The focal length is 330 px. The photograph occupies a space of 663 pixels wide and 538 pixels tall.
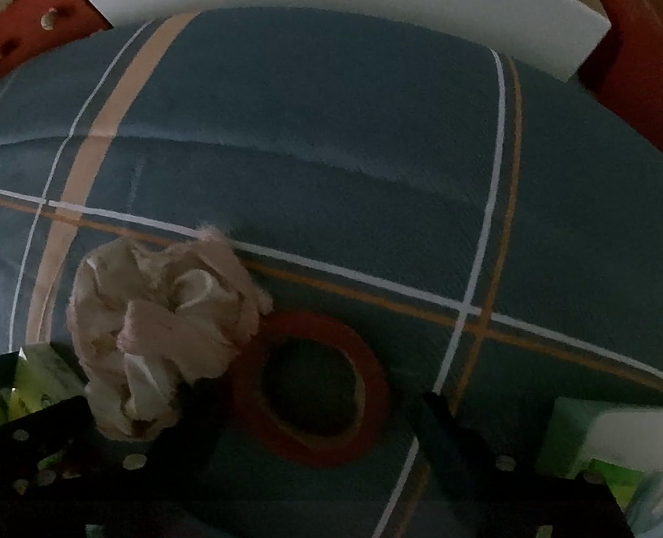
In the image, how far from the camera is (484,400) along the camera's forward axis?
0.114 m

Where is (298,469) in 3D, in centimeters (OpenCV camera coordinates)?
(-1.3, 7.9, 11.4)

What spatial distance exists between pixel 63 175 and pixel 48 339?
0.096m

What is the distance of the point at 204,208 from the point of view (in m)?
0.132

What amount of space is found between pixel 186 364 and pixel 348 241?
73 mm

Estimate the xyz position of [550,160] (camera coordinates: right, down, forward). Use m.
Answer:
(0.106, -0.056, 0.130)

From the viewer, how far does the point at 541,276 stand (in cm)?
12.0

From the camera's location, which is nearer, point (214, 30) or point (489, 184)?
point (489, 184)

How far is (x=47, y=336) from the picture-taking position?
0.128m

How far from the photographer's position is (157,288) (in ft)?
0.336

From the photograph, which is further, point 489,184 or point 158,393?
point 489,184

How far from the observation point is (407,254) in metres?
0.125

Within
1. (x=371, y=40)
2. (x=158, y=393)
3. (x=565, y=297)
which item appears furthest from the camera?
(x=371, y=40)

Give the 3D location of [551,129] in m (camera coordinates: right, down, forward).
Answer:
(0.113, -0.075, 0.133)

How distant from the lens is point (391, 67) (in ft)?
0.465

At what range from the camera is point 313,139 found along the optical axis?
13.5 centimetres

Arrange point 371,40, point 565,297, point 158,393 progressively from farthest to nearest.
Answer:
point 371,40 → point 565,297 → point 158,393

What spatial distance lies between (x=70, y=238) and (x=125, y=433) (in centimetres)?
10.7

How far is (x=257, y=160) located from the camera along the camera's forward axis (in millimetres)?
135

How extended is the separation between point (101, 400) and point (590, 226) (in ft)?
0.740

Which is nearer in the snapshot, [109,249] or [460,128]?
[109,249]

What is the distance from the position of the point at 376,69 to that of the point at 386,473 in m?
0.181

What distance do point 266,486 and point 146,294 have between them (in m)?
0.090
